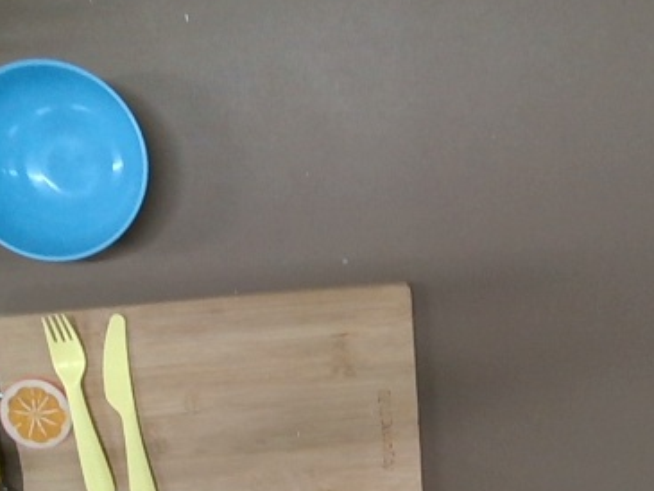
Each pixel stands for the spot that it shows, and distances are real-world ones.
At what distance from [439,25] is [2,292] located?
396mm

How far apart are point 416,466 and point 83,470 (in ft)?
0.89

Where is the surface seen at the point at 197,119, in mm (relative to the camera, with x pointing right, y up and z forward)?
(-97, 94, 540)

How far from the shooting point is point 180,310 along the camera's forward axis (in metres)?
0.54

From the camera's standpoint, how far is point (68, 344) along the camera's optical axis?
54.0 centimetres

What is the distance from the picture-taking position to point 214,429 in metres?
0.55

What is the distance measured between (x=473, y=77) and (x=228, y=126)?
0.19 m

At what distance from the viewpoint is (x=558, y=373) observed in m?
0.56

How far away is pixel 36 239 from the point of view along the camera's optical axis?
51.1cm

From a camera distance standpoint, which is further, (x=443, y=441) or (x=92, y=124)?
(x=443, y=441)

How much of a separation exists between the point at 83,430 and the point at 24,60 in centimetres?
27.8

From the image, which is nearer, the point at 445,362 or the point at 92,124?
the point at 92,124

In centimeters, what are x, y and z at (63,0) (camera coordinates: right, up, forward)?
(-19.2, 17.7, 53.1)

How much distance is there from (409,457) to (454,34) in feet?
1.09

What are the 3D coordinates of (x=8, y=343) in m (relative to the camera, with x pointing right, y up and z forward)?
(-0.250, -0.077, 0.544)

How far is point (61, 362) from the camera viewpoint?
0.54m

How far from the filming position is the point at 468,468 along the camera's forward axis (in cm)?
56.8

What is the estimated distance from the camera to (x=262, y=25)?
20.98 inches

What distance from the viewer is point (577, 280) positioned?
0.55 m

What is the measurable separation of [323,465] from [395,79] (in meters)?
0.31
